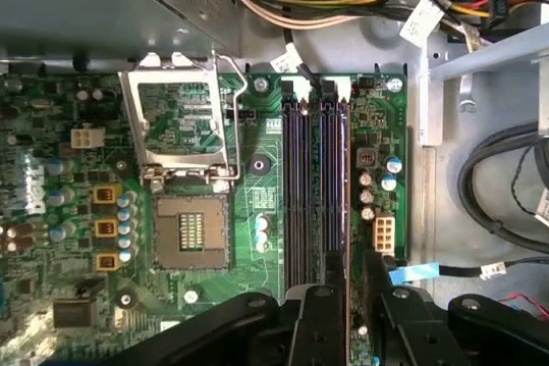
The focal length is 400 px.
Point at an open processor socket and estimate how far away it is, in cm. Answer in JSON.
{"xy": [188, 231], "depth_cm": 21.8}
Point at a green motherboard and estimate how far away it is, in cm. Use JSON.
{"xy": [205, 299], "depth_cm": 22.2}
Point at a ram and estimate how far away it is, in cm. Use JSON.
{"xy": [346, 197], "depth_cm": 19.5}
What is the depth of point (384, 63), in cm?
22.6
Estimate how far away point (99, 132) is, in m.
0.209
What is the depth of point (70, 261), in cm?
21.8
